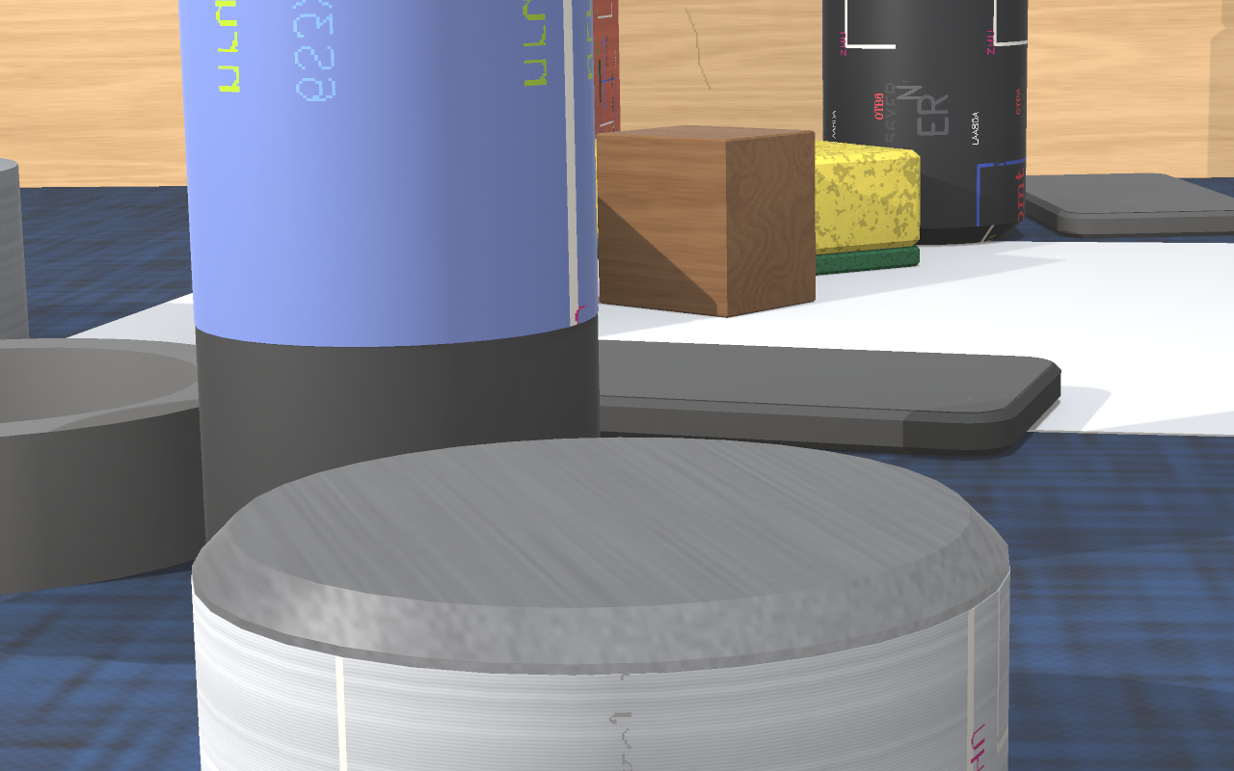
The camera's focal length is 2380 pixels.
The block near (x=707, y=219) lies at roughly 61.4 centimeters from the camera.
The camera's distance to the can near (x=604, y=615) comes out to 21.2 centimeters.
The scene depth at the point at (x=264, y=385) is 33.4 centimeters.
